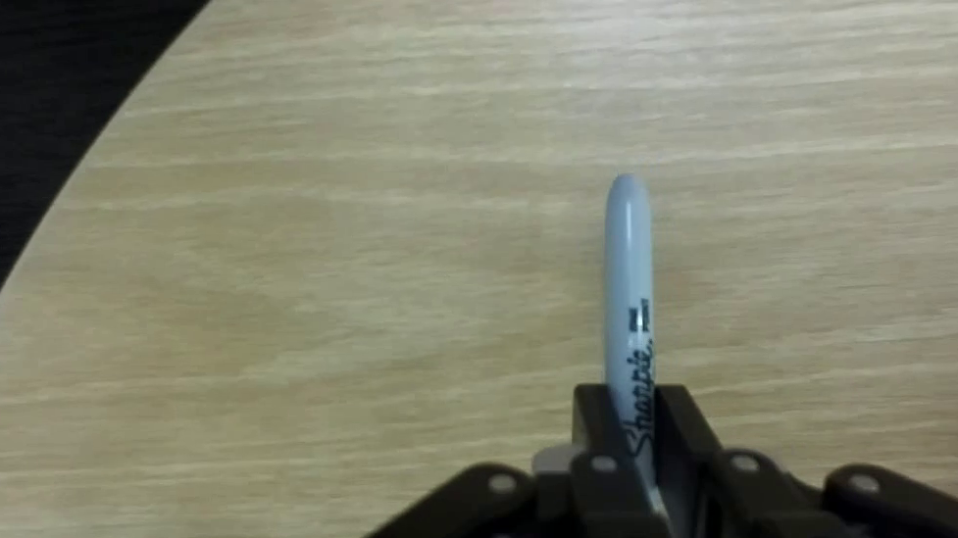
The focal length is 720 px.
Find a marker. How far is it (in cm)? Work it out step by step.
Pixel: (627, 274)
Edges: (604, 343), (653, 342)
Size in the image = √((653 − 604)² + (343 − 342)²) = 49 px
Actual size ≈ 1.1 cm
Depth = focal length × actual size / size in the image = 720 × 1.1 / 49 = 16.2 cm
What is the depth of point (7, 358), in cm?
22.1
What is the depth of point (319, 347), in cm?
21.0
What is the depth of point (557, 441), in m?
0.204
